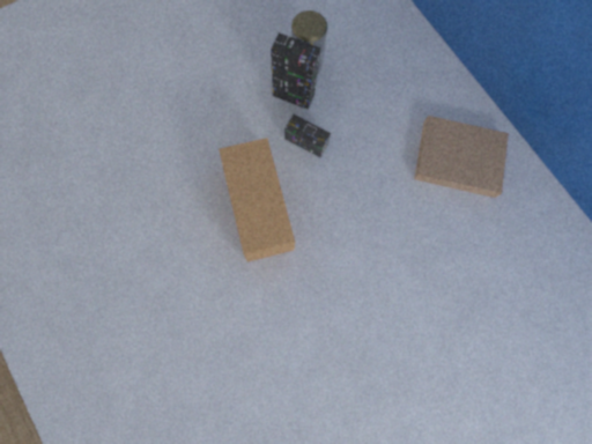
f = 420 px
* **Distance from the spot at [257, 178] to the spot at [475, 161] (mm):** 418 mm
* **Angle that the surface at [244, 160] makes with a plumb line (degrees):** 90 degrees
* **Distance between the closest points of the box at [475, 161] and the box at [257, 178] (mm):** 261 mm
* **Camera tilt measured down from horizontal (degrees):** 75 degrees
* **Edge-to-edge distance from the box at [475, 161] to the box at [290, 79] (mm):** 227 mm
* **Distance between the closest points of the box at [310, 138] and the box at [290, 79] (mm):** 45 mm
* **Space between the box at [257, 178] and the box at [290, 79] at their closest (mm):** 121 mm
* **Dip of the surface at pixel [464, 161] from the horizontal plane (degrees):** 0 degrees
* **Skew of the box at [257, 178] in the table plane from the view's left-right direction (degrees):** 75 degrees
